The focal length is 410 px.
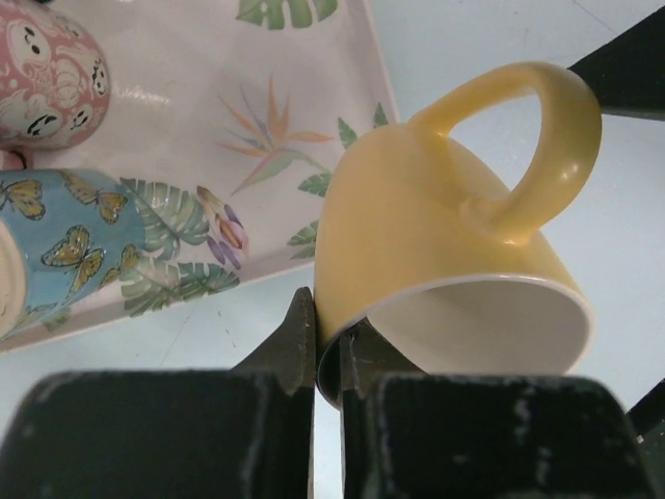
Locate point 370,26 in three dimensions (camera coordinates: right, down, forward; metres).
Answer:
(0.021, -0.140, 0.250)

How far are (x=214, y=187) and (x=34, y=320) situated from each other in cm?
13.1

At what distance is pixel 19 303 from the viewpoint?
185mm

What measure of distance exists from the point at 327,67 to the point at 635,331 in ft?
0.946

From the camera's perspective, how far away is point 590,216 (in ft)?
0.916

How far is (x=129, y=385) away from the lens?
0.034 m

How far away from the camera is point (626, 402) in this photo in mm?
305

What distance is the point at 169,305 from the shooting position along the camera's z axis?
286mm

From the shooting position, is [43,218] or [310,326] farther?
[43,218]

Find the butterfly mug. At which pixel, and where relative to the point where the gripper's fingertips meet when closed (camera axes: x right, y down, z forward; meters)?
(73, 244), offset (-0.138, -0.022, 0.065)

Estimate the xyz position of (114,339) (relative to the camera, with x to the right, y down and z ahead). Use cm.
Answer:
(-17.3, 6.8, 31.4)

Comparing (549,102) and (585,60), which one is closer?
(549,102)

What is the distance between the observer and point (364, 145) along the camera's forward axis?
0.150 meters

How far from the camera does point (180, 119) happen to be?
273mm

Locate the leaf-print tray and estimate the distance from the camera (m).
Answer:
(301, 62), 0.264 m

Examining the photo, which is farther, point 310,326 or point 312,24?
point 312,24

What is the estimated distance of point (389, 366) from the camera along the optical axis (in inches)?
3.20

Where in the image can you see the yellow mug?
(416, 218)

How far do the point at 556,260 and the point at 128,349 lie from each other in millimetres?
312

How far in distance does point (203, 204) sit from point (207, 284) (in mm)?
57
